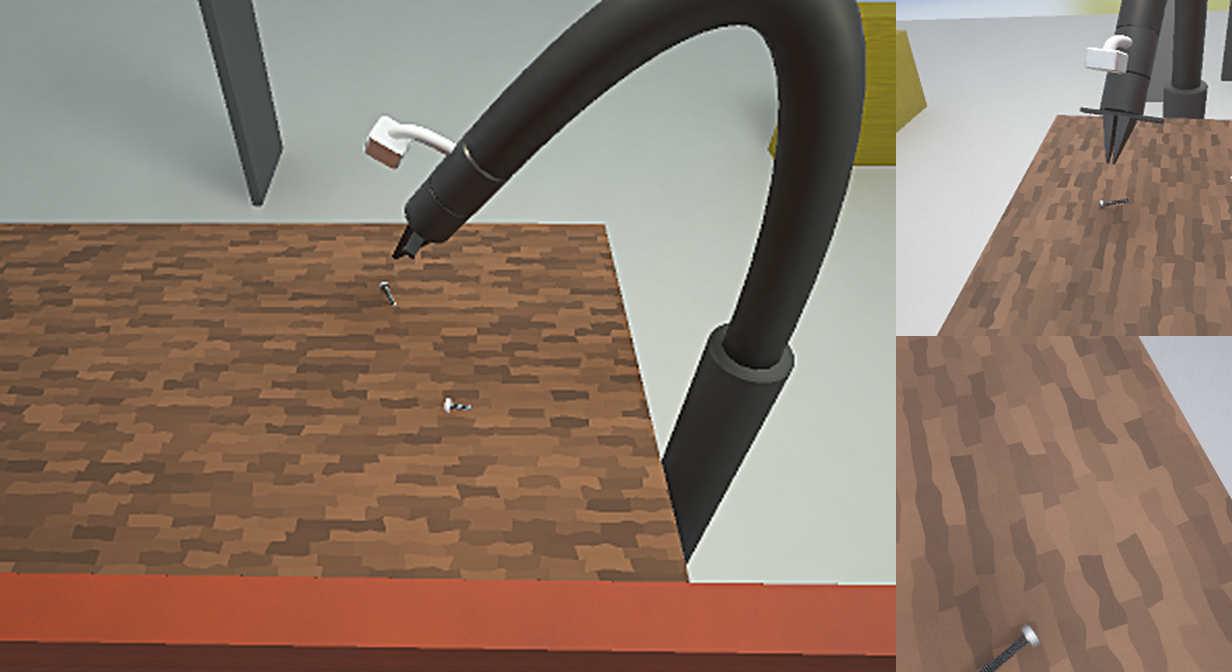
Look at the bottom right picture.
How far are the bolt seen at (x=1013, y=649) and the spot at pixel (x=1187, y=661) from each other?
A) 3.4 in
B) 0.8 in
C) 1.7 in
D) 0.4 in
A
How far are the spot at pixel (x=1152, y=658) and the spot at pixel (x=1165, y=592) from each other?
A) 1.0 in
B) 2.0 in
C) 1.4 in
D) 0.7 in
C
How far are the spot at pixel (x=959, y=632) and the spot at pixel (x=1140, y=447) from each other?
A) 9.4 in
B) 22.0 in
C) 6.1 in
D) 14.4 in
C
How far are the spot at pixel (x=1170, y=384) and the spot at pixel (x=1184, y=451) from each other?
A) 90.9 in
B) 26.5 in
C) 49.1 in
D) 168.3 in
C
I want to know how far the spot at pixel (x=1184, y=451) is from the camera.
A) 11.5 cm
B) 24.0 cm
B
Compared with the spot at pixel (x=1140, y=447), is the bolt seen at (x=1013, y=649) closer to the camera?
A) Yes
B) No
A
